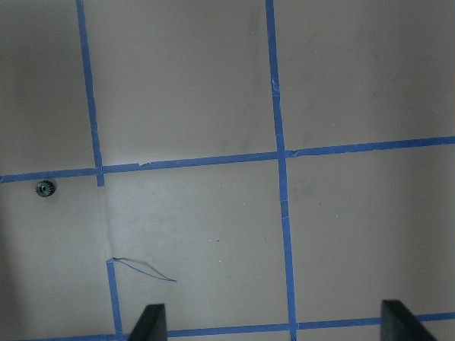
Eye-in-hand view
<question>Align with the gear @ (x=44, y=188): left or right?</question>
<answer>Left!</answer>
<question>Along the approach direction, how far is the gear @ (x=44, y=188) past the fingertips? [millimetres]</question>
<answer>Looks like 321 millimetres.</answer>
